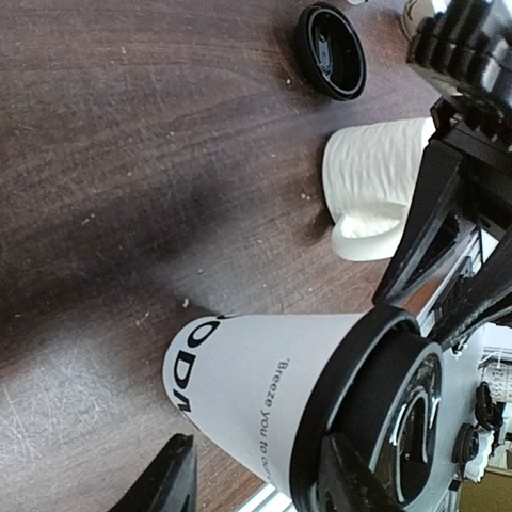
Q: Fingers closer to the black plastic lid located at [331, 56] or the white ceramic mug located at [370, 162]?
A: The white ceramic mug.
